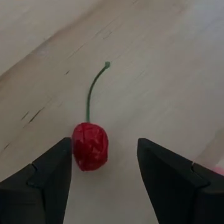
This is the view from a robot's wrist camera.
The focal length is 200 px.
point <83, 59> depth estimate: 12.8 cm
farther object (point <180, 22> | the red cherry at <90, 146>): point <180, 22>
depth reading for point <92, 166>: 11.0 cm
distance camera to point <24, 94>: 11.4 cm
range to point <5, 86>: 11.1 cm
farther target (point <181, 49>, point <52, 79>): point <181, 49>
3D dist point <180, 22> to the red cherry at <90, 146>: 11.3 cm
